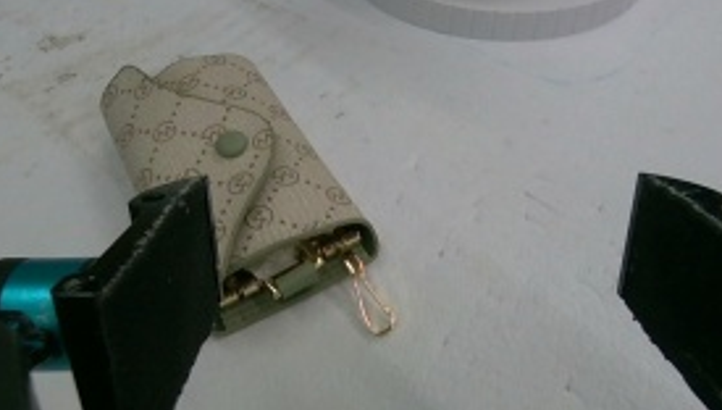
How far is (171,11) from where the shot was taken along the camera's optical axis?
29.4 cm

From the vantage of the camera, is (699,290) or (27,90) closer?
(699,290)

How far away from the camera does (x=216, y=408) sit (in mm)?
158

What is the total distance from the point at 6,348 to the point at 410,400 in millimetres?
115

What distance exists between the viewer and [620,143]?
22.8cm

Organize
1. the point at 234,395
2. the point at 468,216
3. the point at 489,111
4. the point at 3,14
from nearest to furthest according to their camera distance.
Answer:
the point at 234,395, the point at 468,216, the point at 489,111, the point at 3,14

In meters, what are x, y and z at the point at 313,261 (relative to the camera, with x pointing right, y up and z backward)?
(-0.014, -0.017, -0.174)

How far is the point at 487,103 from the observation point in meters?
0.244

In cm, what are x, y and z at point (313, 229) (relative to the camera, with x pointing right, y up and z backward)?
(-1.4, -0.8, -17.1)

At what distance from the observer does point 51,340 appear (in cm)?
7.8

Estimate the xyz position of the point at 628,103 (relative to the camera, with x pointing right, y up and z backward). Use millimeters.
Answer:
(114, 43, -243)

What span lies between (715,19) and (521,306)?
0.683 ft

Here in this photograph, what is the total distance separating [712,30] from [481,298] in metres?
0.204

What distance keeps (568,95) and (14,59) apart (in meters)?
0.251

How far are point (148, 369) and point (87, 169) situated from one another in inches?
6.39

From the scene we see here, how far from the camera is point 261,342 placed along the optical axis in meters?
0.172

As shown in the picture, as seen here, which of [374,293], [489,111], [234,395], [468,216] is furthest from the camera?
[489,111]

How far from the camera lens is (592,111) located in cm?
24.0

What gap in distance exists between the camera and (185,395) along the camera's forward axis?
0.528 feet

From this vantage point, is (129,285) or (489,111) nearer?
(129,285)

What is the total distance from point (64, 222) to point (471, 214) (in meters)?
0.144

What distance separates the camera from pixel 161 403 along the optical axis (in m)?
0.083

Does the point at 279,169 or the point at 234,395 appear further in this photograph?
the point at 279,169
